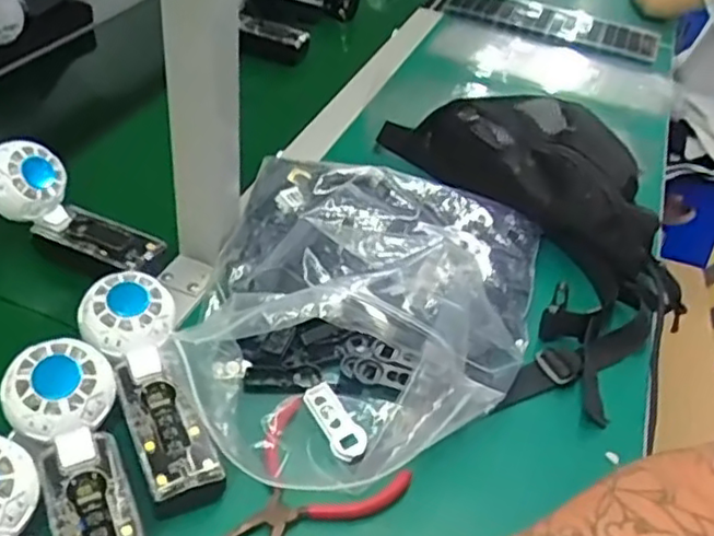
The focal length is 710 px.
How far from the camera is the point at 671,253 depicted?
4.474ft

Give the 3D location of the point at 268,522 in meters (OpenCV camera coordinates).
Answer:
(-0.053, 0.151, 0.422)

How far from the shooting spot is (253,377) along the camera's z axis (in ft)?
1.655

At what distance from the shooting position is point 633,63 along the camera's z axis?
1.058m

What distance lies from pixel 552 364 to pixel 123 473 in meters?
0.314

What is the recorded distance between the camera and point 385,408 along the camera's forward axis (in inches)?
19.35

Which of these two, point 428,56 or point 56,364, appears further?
point 428,56

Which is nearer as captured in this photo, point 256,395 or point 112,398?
point 112,398

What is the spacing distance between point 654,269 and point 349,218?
274 millimetres

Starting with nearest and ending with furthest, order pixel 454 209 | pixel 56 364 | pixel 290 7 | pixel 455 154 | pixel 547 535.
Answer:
pixel 547 535, pixel 56 364, pixel 454 209, pixel 455 154, pixel 290 7

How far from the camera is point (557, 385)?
53.1cm

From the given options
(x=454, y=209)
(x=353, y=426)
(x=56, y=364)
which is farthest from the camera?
(x=454, y=209)

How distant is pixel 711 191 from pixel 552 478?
1.118 metres

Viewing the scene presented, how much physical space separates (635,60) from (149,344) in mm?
895

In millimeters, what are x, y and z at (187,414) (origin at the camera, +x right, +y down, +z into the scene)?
(-107, 92, 447)

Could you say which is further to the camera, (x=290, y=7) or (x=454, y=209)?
(x=290, y=7)

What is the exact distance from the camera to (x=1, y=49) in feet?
2.660

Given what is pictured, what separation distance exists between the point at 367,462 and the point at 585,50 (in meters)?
0.822

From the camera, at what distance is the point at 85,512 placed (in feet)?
1.284

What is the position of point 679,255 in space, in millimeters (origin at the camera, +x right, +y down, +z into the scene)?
(617, -24, 1365)

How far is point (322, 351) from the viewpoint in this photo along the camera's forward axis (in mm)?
526

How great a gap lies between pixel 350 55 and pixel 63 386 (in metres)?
0.857

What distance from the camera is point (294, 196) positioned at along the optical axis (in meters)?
0.629
